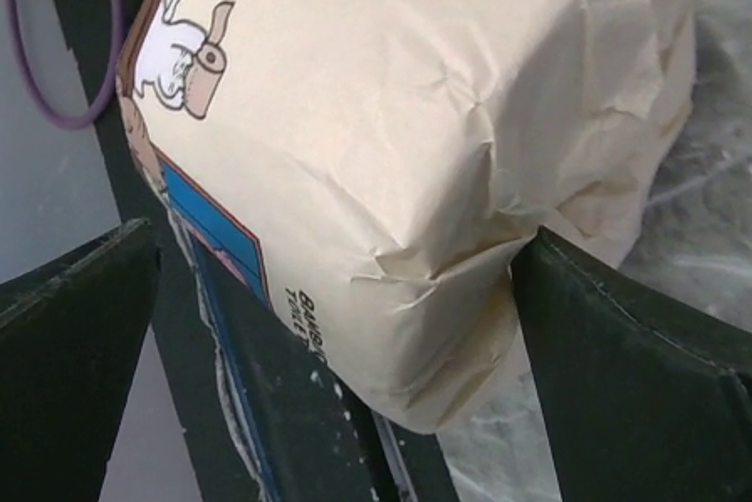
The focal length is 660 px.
Measured from the fingertips, the end cream-and-brown-wrapped roll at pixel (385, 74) is 0.047 metres away.
